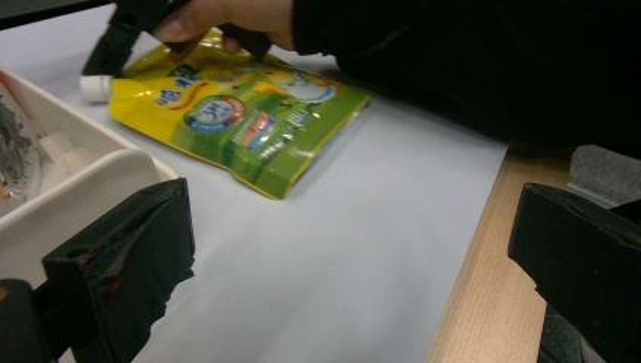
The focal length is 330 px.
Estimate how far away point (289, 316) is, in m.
0.154
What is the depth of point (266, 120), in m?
0.229
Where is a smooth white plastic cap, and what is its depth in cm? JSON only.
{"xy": [94, 83], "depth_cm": 25.5}
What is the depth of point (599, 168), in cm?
123.9
